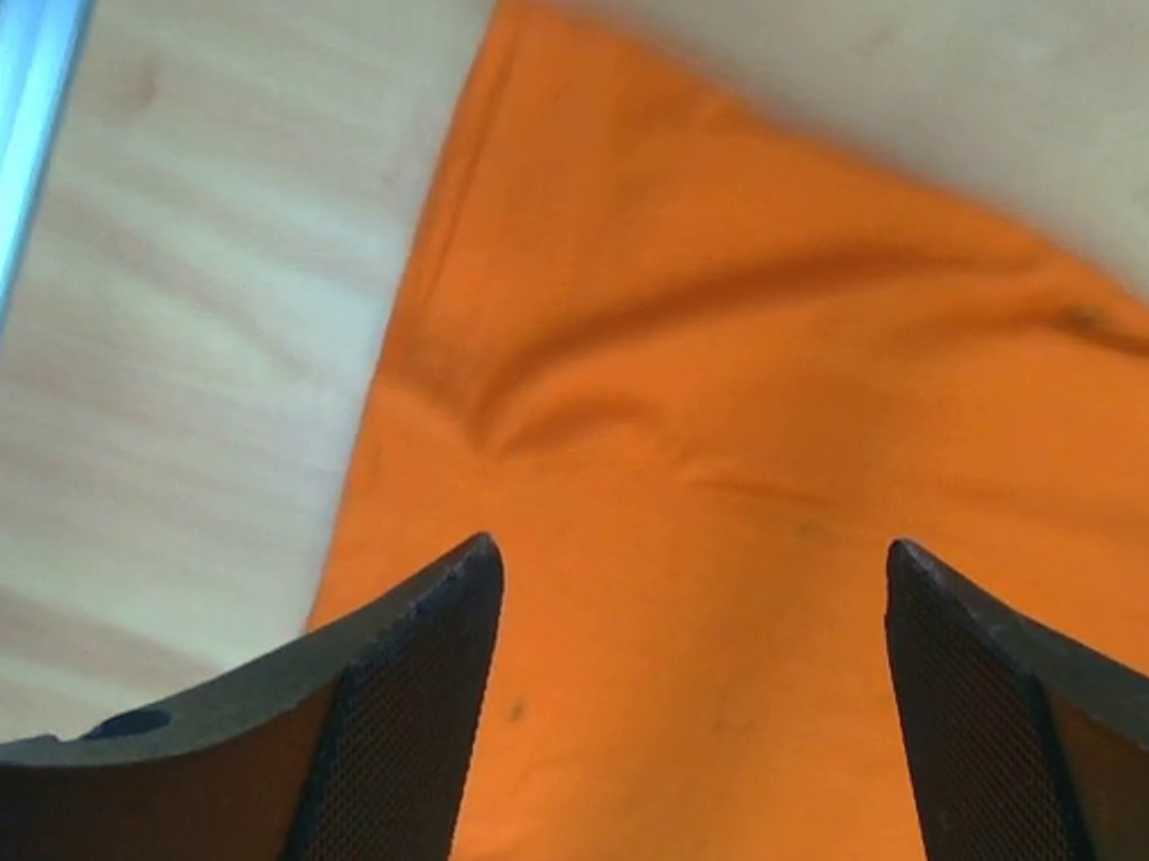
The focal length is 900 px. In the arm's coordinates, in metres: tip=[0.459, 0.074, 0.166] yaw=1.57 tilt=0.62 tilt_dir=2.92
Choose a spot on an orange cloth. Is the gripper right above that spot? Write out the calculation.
Orange cloth: pixel (704, 359)
Where the gripper would land: (623, 390)
Offset right in the image ≈ 0.026 m
Offset up in the image ≈ 0.010 m
Image right, in the arm's axes = (cos(yaw), sin(yaw)) = (cos(1.57), sin(1.57)) = (0.001, 1.000)
Image up, in the arm's axes = (-sin(yaw), cos(yaw)) = (-1.000, 0.001)
Move = offset right × image right + offset up × image up = 0.026 × (0.001, 1.000) + 0.010 × (-1.000, 0.001) = (-0.010, 0.026) m
Target = tip + move = (0.459, 0.074) + (-0.010, 0.026) = (0.449, 0.100) m
Length of the move = √((-0.010)² + 0.026²) = 0.028 m
Lined up (within 0.02 m)? 0.028 ≥ 0.02, so no
